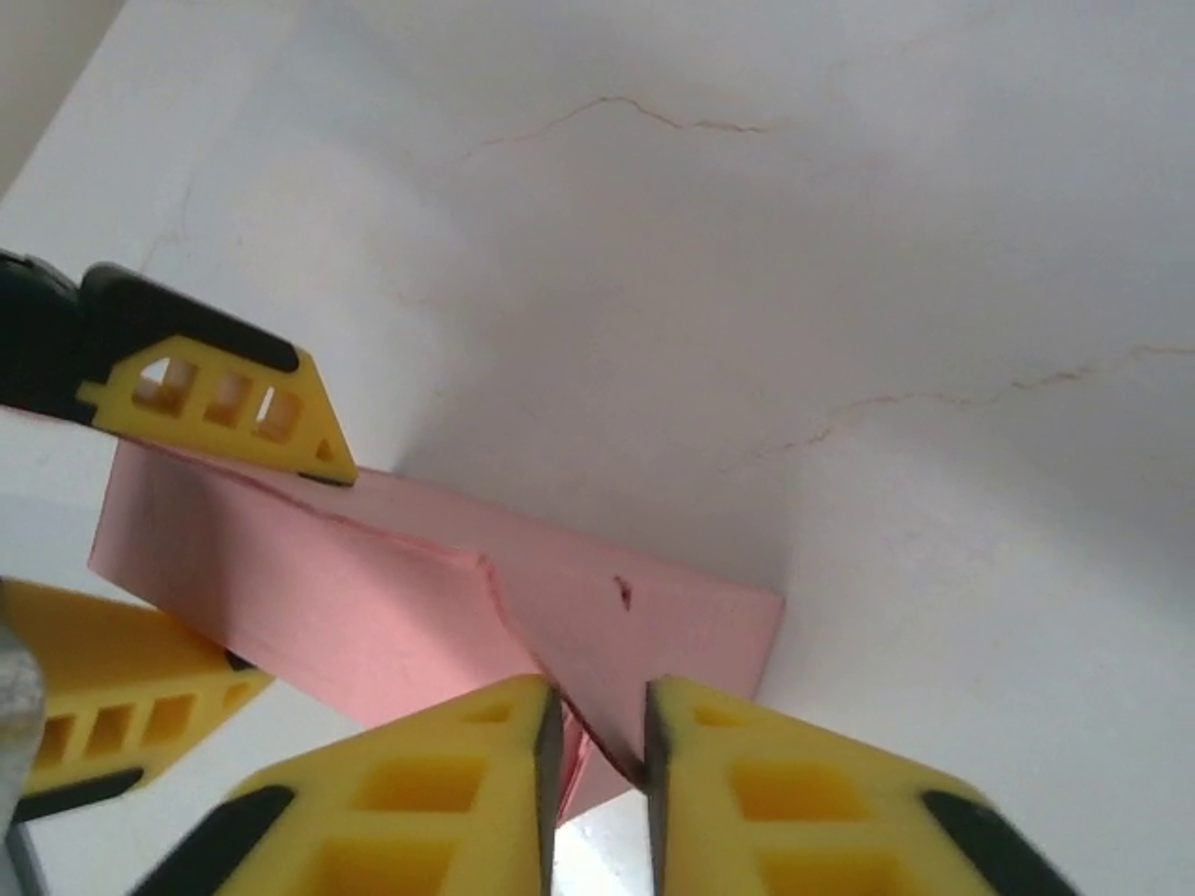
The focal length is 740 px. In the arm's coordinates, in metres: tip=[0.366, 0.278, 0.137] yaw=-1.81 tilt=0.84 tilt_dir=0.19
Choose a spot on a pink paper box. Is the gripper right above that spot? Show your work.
Pink paper box: at (393, 596)
Spot straight below the gripper: (792, 682)
Gap right in the picture ≈ -0.046 m
Gap up in the picture ≈ 0.016 m
Picture right, in the arm's axes = (cos(yaw), sin(yaw)) = (cos(-1.81), sin(-1.81)) = (-0.237, -0.972)
Picture up, in the arm's axes = (-sin(yaw), cos(yaw)) = (0.972, -0.237)
Move = gap right × picture right + gap up × picture up = -0.046 × (-0.237, -0.972) + 0.016 × (0.972, -0.237) = (0.026, 0.041) m
New position = tip + move = (0.366, 0.278) + (0.026, 0.041) = (0.392, 0.319) m
Distance to move = √(0.026² + 0.041²) = 0.049 m
Lined up (within 0.02 m)? 0.049 ≥ 0.02, so no
